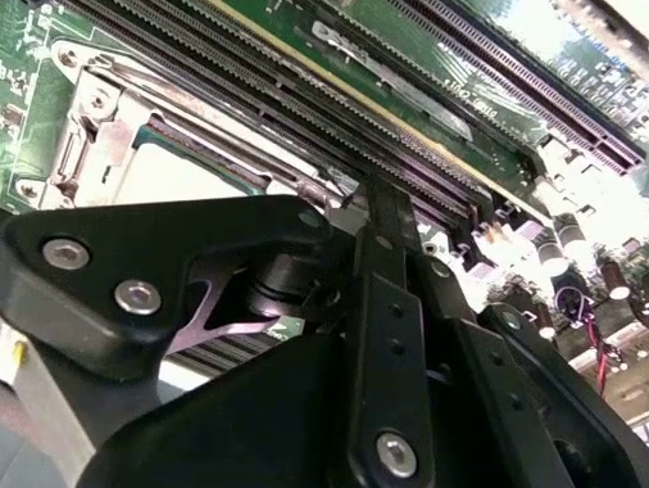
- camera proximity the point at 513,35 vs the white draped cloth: No white draped cloth in this image.
